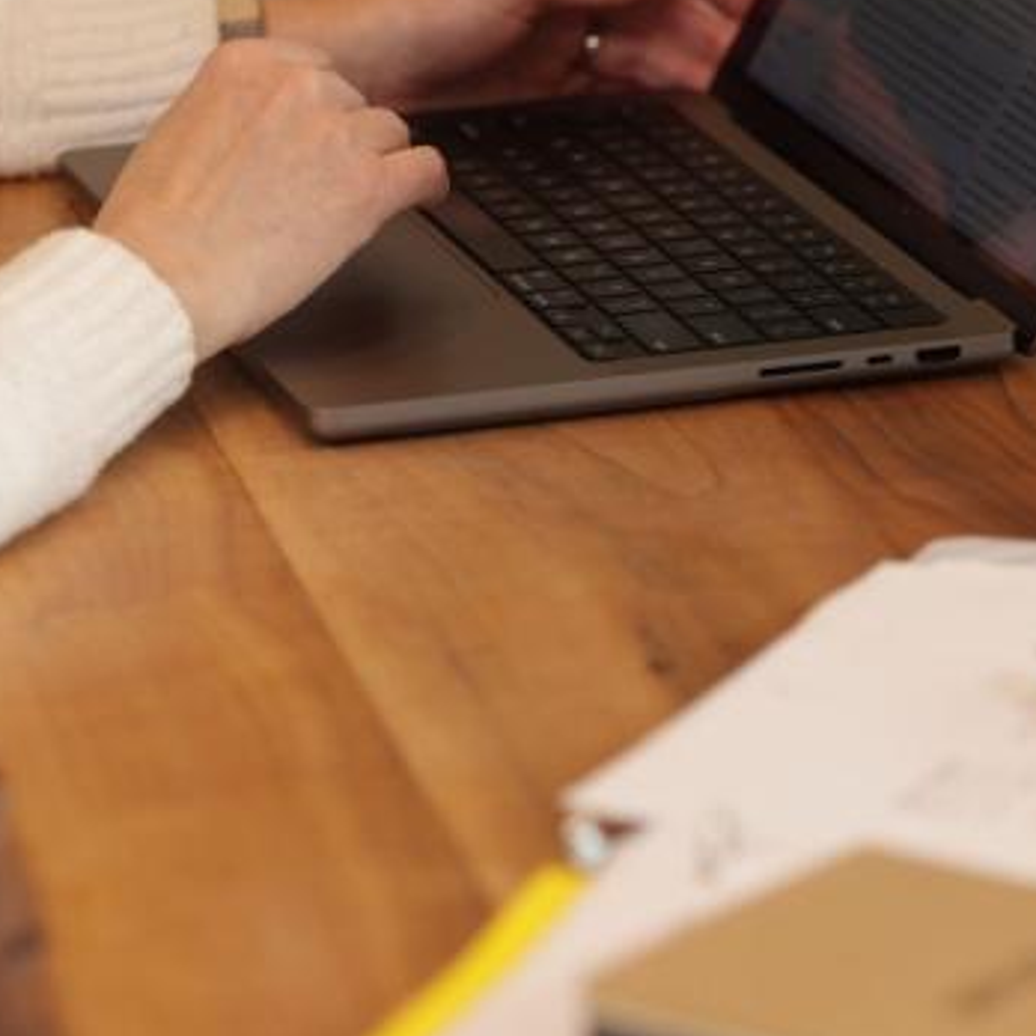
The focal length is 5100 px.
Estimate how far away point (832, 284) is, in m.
1.570
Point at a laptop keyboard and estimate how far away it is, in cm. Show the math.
Pixel: (650, 233)
Edges: (418, 138), (936, 323)
Span in pixels = sqrt((936 - 418)^2 + (323 - 138)^2) = 550 px
True span: about 17.5 cm
Depth = focal length * true span / span in pixels = 5100 * 17.5 / 550 = 162.3 cm
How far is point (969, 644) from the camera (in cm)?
129.9
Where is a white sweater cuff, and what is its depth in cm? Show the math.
Pixel: (90, 334)
Edges: (25, 254), (156, 415)
Span in pixels = sqrt((156 - 25)^2 + (415 - 254)^2) = 208 px
True span: about 5.9 cm
Depth = focal length * true span / span in pixels = 5100 * 5.9 / 208 = 144.7 cm
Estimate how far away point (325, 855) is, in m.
1.231
